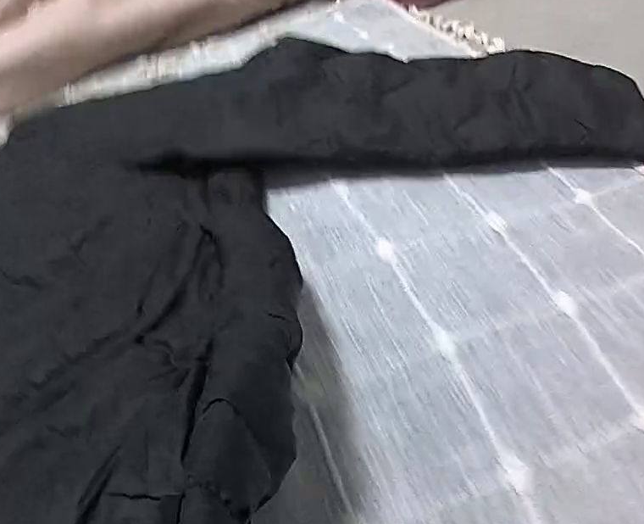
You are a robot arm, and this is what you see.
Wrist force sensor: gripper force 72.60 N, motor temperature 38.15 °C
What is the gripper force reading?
72.60 N
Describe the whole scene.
A wrinkled black garment lies on a pale grey cloth with white lines and dots, with one sleeve stretched out to the right. Some beige-pink fabric is at the top left, and the pale cloth has a fringed or tasselled edge near the top.
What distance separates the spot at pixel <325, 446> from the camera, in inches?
about 8.6 in
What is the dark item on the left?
a black long-sleeved garment
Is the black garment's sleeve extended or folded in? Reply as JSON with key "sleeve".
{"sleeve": "extended"}
